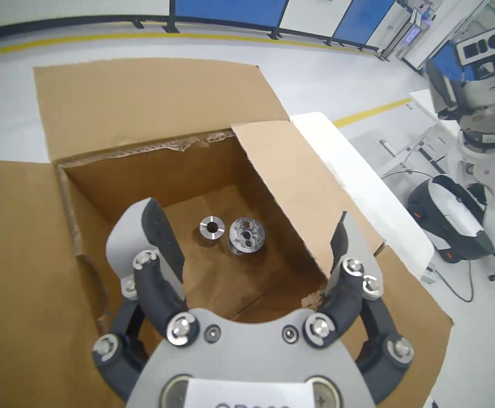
**Question:** If they were matching objects, which would take up more pixels in this wrist-camera shot, the white label at x=203, y=393 or the metal cylinder at x=246, y=233?
**Answer:** The white label.

**Question:** If the brown cardboard box at x=131, y=131 is the target, which direction of camera turn would correct the aim, right or left?
**Answer:** Left.

